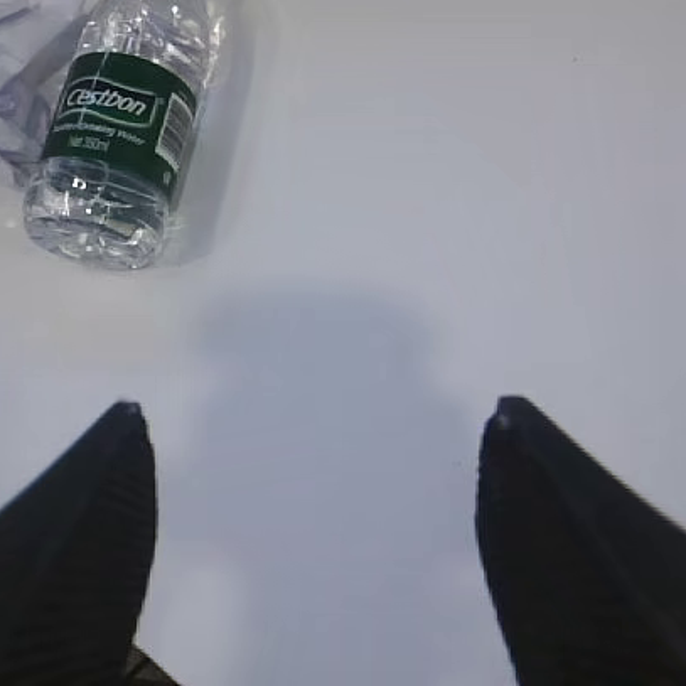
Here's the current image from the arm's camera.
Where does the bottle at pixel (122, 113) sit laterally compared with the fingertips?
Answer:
7.5 cm left
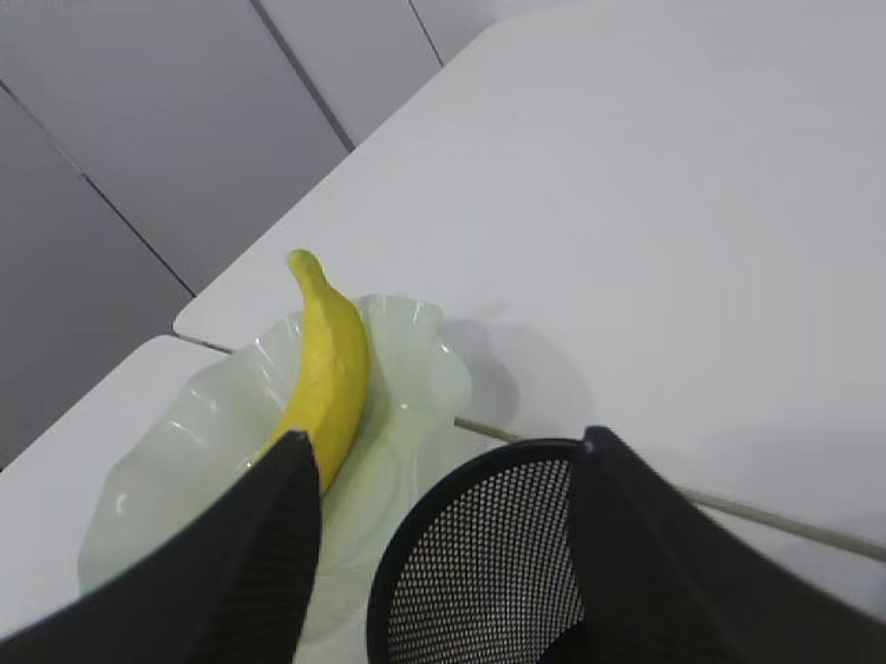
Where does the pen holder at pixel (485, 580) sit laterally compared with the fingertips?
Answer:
1.5 cm right
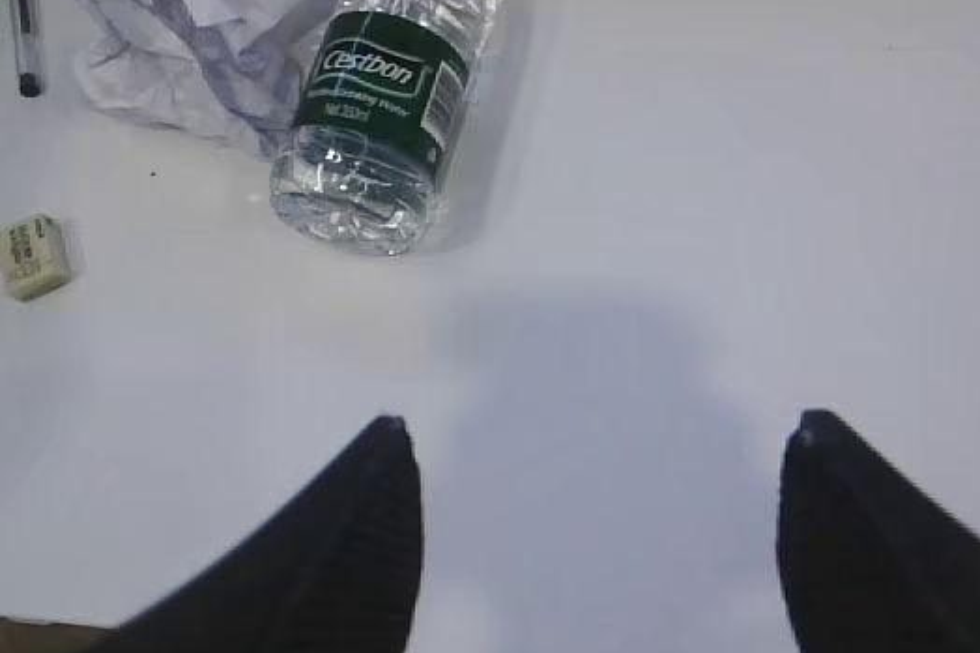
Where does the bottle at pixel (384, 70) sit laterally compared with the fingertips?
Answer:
7.5 cm left
